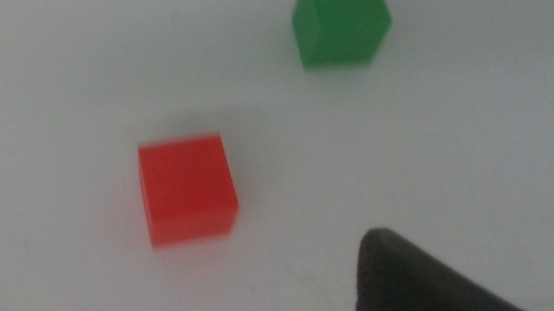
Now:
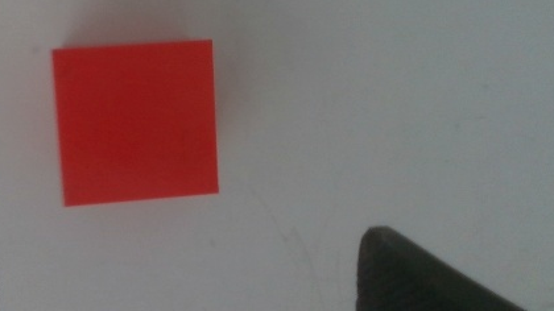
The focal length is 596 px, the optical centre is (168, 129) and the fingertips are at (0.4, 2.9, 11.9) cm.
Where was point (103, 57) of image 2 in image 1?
[164, 147]
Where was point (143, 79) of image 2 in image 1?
[186, 152]
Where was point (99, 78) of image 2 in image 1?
[163, 156]
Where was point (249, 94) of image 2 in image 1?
[256, 192]
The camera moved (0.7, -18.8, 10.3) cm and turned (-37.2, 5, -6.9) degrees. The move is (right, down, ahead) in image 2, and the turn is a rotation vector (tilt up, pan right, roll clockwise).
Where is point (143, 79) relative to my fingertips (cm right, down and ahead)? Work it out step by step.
Match in image 1: (186, 152)
Lens distortion: small
Without the rotation = (186, 152) rotated by (37.2, -5, 6.9) degrees = (154, -289)
Disparity in y = -289 - 79 = -368 px
Pixels from centre = -289 - 129 = -418 px
Depth = (focal length × move down - pixels from centre × move ahead) / disparity = (596 × (-18.8) - (-418) × 10.3) / (-368) = (-11204.8 - (-4305.4)) / (-368) = -6899.4 / (-368) = 18.7 cm
Right of the camera = (x - centre x) × depth / focal length = (143 - 168) × 18.7 / 596 = -0.8 cm
Down from the camera = (y - centre y) × depth / focal length = (79 - 129) × 18.7 / 596 = -1.6 cm
From the fingertips = (right, down, depth) - fingertips = (-0.8, -1.6, 18.7) - (0.4, 2.9, 11.9) = (-1.2, -4.5, 6.8) cm
Between the fingers? no
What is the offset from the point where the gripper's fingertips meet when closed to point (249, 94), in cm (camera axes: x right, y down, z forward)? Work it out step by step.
Match in image 1: (256, 192)
Lens distortion: small
Without the rotation = (256, 192) rotated by (37.2, -5, 6.9) degrees = (228, -220)
Disparity in y = -220 - 94 = -314 px
Pixels from centre = -220 - 129 = -349 px
Depth = (focal length × move down - pixels from centre × move ahead) / disparity = (596 × (-18.8) - (-349) × 10.3) / (-314) = (-11204.8 - (-3594.7)) / (-314) = -7610.1 / (-314) = 24.2 cm
Right of the camera = (x - centre x) × depth / focal length = (249 - 168) × 24.2 / 596 = 3.3 cm
Down from the camera = (y - centre y) × depth / focal length = (94 - 129) × 24.2 / 596 = -1.4 cm
From the fingertips = (right, down, depth) - fingertips = (3.3, -1.4, 24.2) - (0.4, 2.9, 11.9) = (2.9, -4.3, 12.3) cm
Between the fingers? no
